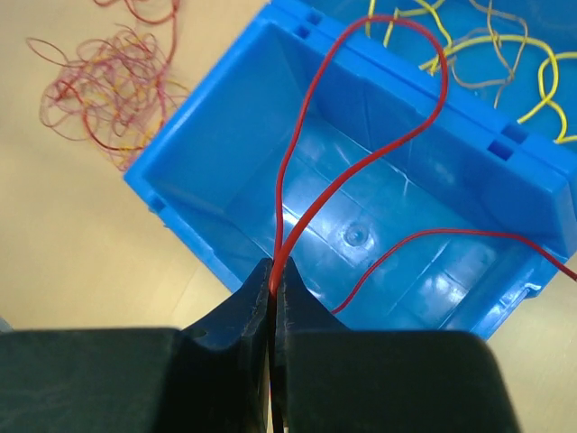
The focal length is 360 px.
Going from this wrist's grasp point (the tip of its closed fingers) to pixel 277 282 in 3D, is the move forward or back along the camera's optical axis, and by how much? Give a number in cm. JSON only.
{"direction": "back", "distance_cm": 3.8}

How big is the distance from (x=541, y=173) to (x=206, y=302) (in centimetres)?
26.7

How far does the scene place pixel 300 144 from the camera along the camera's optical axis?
32.5cm

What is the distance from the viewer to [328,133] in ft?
1.047

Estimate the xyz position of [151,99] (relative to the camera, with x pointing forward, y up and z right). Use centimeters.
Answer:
(38.9, 13.1, -15.2)

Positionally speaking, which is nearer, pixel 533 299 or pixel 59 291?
pixel 533 299

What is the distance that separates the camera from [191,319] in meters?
0.323

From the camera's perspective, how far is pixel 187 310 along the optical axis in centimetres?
32.6

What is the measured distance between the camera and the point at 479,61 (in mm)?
289

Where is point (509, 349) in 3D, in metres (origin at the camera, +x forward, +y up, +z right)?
(0.248, -0.092, 0.155)

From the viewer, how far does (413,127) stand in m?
0.207

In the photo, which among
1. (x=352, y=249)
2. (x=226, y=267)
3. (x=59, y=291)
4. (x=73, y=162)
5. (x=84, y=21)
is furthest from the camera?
(x=84, y=21)

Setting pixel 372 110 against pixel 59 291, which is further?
pixel 59 291

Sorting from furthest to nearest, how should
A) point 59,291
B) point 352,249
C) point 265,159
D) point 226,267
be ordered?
point 59,291, point 265,159, point 352,249, point 226,267

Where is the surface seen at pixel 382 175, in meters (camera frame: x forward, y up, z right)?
(0.297, 0.036, 0.077)

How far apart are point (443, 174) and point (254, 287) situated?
0.173 m

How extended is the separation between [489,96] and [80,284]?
42.0 cm

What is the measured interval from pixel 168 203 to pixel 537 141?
0.673 feet

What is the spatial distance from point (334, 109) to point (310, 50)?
0.068m

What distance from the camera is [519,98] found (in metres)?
0.275

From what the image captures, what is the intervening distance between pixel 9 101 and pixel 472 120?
0.548 metres

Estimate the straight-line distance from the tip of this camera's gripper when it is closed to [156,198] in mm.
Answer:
116

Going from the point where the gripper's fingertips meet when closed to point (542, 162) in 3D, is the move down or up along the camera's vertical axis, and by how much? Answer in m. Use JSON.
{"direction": "up", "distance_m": 0.046}

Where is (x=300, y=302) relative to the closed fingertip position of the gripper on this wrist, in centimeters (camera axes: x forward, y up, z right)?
(-5.5, -0.3, 0.8)

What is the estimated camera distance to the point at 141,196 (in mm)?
230

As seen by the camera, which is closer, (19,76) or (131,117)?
(131,117)

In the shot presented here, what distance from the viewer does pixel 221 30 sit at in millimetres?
382
